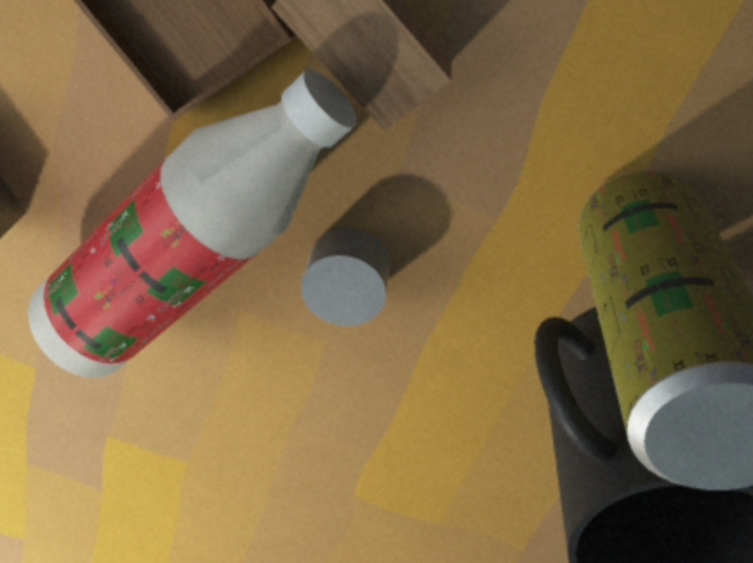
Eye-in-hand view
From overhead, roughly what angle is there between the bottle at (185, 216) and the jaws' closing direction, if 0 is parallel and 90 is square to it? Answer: 45 degrees
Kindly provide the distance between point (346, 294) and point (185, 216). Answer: 9.1 centimeters
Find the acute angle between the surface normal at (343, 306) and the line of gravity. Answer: 0 degrees
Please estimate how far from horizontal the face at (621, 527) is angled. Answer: 90 degrees
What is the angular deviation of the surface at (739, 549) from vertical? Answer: 0 degrees
